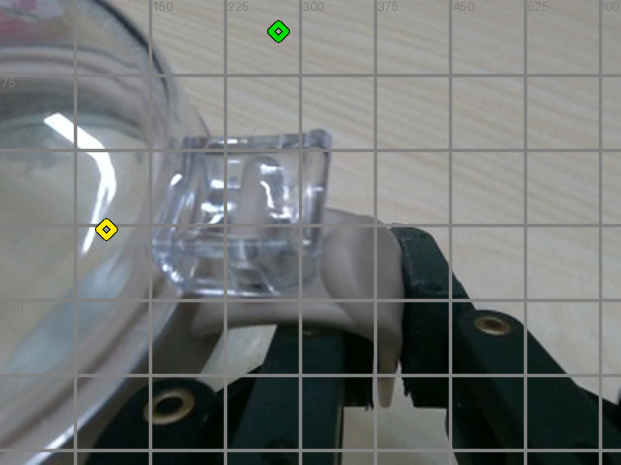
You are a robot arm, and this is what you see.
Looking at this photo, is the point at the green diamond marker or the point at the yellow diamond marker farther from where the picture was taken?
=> The farther one is the point at the green diamond marker.
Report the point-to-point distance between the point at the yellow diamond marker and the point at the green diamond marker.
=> I get 14.4 centimeters.
